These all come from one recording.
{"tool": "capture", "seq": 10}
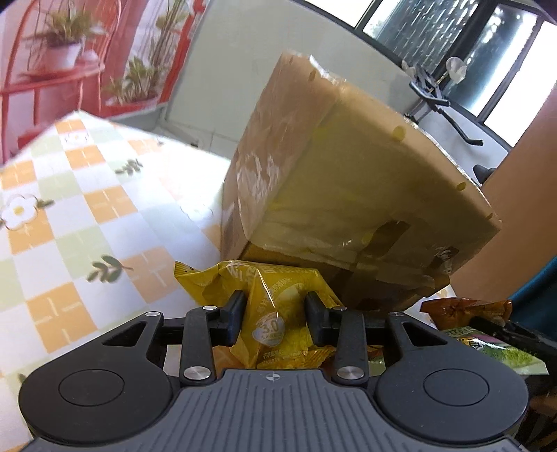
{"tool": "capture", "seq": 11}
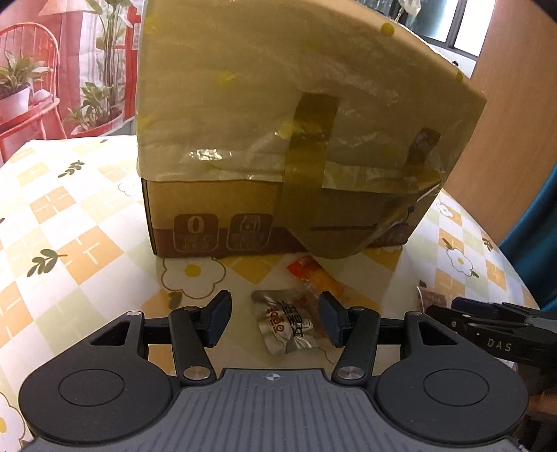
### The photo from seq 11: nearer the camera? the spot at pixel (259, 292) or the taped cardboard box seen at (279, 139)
The taped cardboard box seen at (279, 139)

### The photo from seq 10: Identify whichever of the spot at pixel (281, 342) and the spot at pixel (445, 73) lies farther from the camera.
The spot at pixel (445, 73)

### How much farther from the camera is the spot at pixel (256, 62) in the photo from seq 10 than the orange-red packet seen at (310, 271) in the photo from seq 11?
102.2 cm

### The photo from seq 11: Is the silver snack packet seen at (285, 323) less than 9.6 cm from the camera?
No

